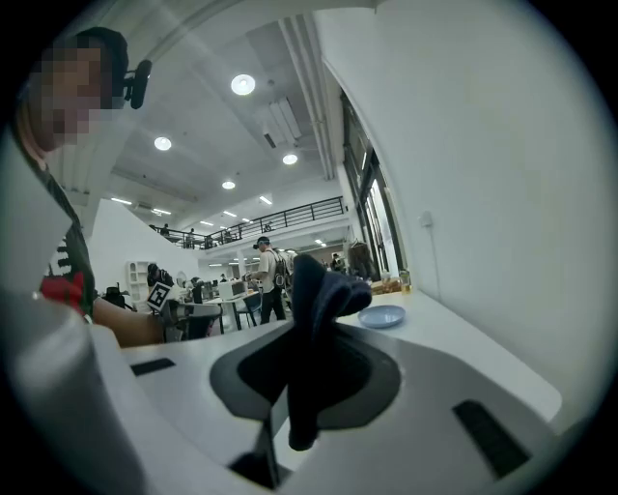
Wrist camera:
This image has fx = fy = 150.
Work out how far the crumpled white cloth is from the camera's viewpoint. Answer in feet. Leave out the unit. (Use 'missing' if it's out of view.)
missing
Need depth of the spot at (x=231, y=146) from the camera. Answer in feet. Leave out the unit.
12.4
What depth would a depth sensor at the camera report for the spot at (x=440, y=264) in feet? Leave out the unit.
2.3
